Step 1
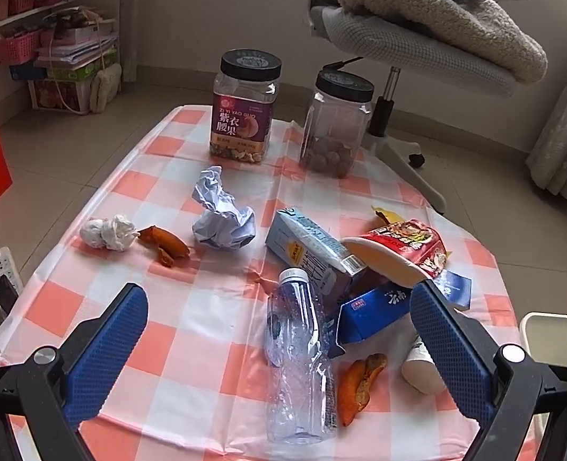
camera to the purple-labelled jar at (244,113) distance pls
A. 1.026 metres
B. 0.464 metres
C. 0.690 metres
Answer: B
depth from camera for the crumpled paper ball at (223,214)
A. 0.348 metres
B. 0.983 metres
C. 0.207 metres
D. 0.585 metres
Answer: A
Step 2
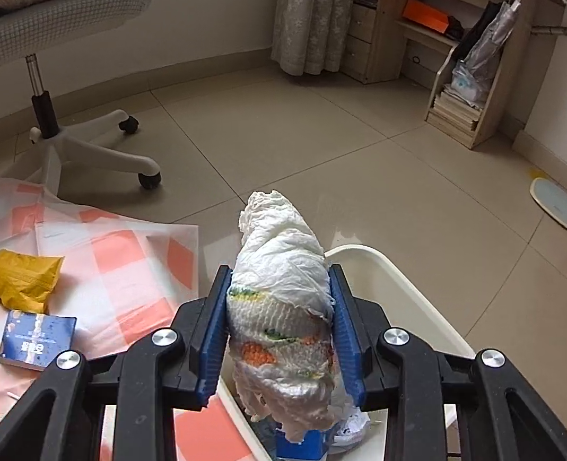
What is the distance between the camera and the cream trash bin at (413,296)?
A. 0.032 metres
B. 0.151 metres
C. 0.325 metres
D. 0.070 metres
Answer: C
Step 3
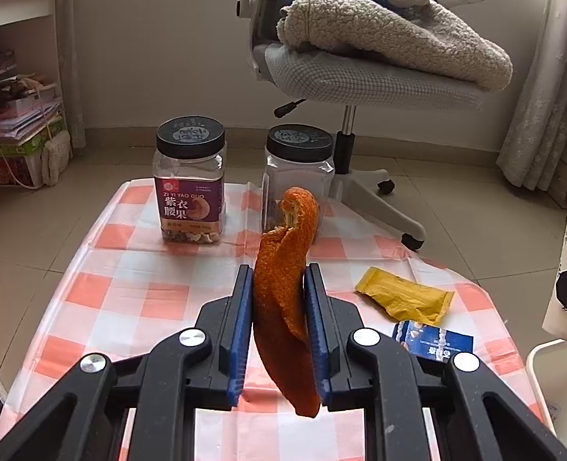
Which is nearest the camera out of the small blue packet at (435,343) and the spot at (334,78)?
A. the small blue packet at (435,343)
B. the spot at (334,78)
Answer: A
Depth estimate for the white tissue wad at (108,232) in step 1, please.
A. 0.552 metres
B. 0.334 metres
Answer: B
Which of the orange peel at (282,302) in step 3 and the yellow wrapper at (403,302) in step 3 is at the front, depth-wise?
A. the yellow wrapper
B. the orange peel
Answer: B
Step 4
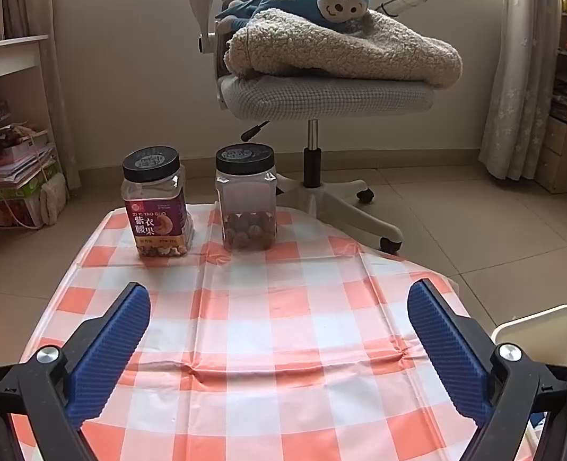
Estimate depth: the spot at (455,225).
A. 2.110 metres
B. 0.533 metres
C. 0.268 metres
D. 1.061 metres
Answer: D
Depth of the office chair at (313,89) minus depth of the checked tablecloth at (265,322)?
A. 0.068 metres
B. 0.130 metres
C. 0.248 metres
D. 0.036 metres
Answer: B
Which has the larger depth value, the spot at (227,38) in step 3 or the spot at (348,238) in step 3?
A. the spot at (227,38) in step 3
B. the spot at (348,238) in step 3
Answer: A
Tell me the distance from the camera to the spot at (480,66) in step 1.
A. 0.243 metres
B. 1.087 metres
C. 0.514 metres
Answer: C
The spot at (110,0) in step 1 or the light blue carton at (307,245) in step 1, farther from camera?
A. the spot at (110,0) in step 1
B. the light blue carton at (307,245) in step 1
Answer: A
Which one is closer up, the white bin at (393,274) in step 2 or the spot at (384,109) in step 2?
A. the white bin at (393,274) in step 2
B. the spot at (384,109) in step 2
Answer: A
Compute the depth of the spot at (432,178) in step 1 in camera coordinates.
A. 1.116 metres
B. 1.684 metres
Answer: A
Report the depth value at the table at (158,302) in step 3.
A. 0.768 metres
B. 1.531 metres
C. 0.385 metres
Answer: C
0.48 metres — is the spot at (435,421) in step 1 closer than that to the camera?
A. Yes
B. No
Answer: A
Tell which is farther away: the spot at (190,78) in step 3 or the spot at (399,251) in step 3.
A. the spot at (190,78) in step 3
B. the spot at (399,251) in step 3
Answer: A
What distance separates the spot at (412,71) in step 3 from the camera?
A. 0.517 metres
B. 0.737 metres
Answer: A
